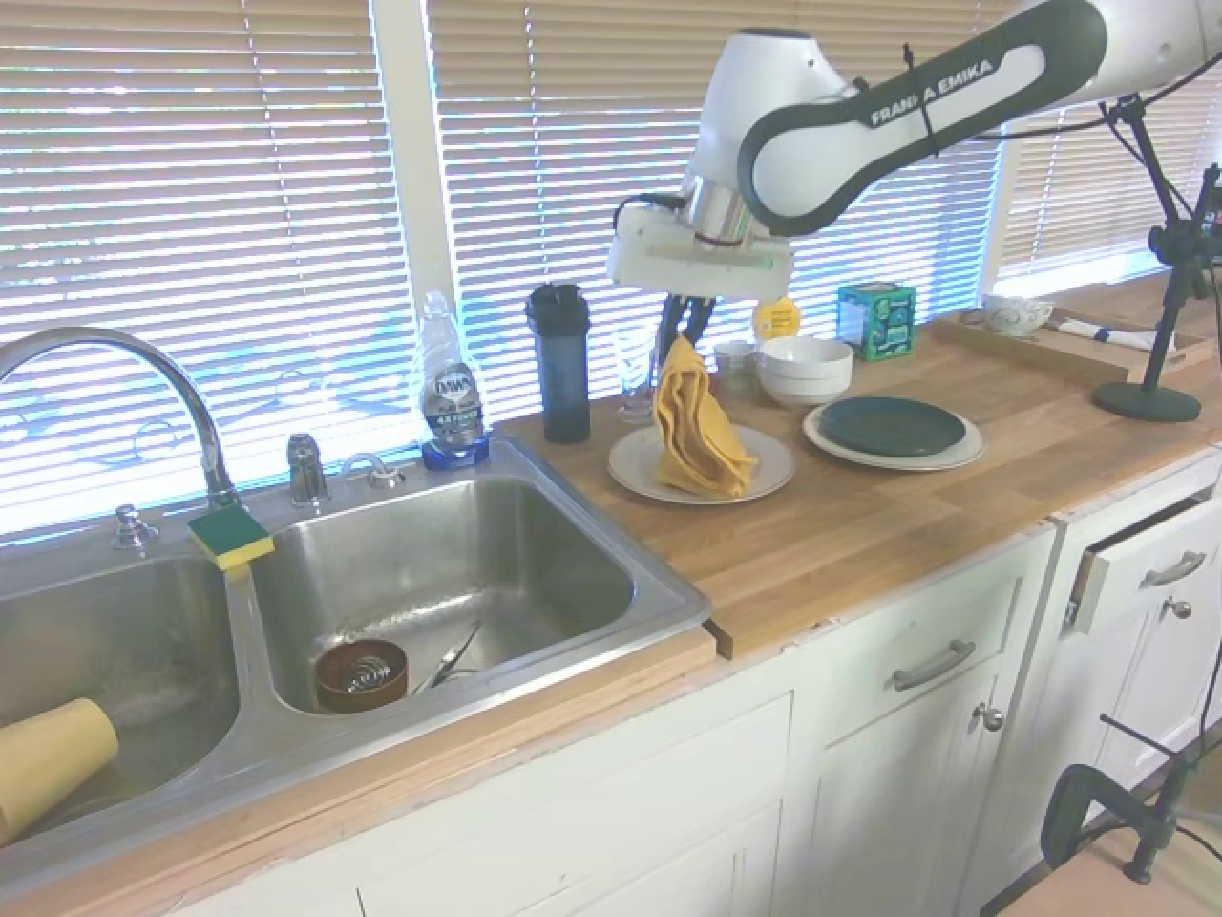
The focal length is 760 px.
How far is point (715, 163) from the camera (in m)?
0.70
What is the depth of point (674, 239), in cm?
75.7
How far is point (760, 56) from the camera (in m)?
0.65
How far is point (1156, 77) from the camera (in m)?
0.53
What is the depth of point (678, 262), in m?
0.78
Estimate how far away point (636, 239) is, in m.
0.75
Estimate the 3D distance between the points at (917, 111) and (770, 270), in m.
0.27
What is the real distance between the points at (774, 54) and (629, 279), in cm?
23.9
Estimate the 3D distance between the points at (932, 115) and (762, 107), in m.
0.17
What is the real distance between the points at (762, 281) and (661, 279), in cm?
11.4
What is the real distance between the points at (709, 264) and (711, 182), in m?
0.09
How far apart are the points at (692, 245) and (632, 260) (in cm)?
6.2
